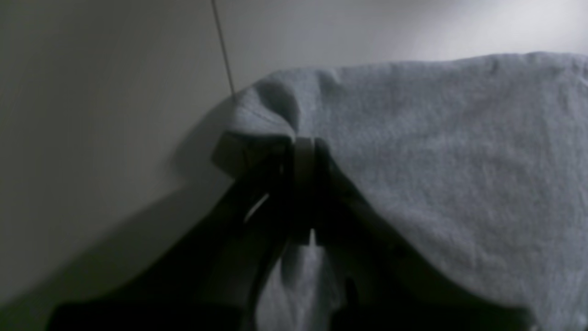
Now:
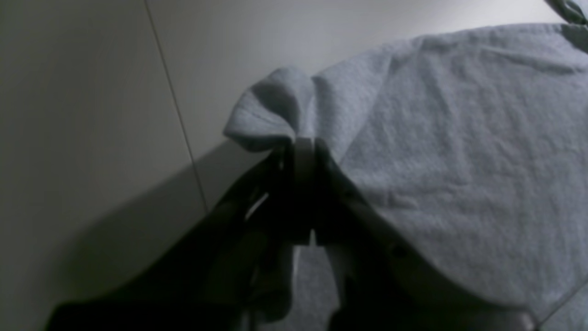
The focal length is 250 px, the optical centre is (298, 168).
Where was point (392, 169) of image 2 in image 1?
[479, 216]
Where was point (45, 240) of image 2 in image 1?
[28, 297]
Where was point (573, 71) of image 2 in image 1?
out of view
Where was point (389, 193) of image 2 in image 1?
[472, 245]
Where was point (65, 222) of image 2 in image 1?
[58, 272]
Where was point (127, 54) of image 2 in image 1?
[153, 17]
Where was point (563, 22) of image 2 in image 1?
out of view
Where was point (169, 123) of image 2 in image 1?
[213, 134]
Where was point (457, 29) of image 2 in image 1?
[570, 42]
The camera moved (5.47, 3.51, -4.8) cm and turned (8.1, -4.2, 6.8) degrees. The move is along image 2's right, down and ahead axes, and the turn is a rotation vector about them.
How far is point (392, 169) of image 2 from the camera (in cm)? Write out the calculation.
In image 1: (479, 216)
Lens distortion: small
Corrected for the turn = (479, 216) rotated by (-8.1, 4.2, -6.8) degrees = (523, 233)
Parallax in x = 523 - 392 = 131 px
Pixels from centre = 523 - 298 = 225 px
Depth = (focal length * move right - pixels from centre * move ahead) / parallax = (250 * 5.47 - 225 * (-4.8)) / 131 = (1367.5 - (-1080)) / 131 = 2447.5 / 131 = 18.7 cm
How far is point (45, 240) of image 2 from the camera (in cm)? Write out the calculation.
In image 1: (28, 297)
Lens distortion: too large to triangulate
Estimated depth ~ 14.3 cm
